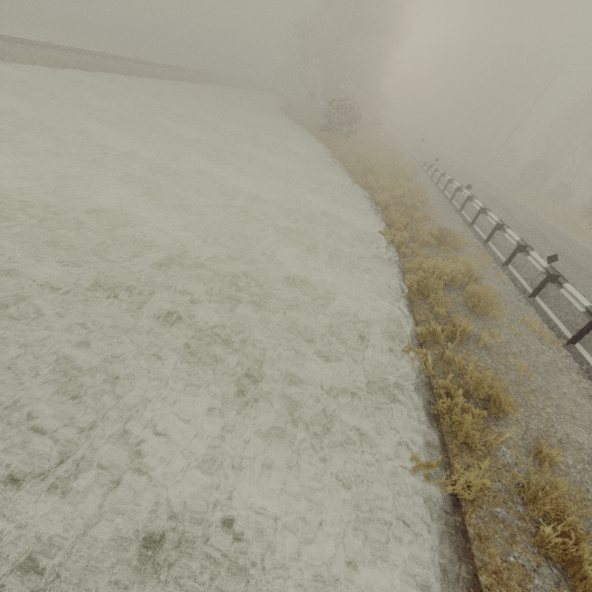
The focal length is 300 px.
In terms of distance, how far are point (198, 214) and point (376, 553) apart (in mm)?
8950

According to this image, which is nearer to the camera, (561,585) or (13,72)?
(561,585)

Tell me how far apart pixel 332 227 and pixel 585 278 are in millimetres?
9415

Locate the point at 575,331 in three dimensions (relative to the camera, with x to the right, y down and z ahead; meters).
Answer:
(7.02, 0.89, 7.43)

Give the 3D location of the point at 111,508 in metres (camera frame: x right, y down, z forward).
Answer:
(-1.96, 2.26, 3.14)

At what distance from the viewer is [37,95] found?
51.8 feet

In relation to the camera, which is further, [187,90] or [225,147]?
[187,90]

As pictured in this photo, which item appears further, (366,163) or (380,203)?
(366,163)

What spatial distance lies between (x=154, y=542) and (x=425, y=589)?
9.36 feet

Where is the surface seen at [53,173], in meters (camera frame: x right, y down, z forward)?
(-7.49, -3.78, 9.13)

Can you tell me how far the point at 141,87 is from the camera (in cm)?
2569

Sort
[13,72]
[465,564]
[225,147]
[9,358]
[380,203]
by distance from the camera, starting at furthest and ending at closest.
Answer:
[13,72]
[225,147]
[380,203]
[9,358]
[465,564]

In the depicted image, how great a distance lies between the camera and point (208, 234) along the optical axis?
8.37 metres

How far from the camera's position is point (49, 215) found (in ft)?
23.8

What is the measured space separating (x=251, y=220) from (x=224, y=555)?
27.8ft

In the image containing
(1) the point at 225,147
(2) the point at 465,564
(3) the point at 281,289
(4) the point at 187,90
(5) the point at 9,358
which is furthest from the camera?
(4) the point at 187,90

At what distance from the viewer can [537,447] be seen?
425cm

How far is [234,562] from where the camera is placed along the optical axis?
3021 mm

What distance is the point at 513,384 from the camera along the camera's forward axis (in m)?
5.48
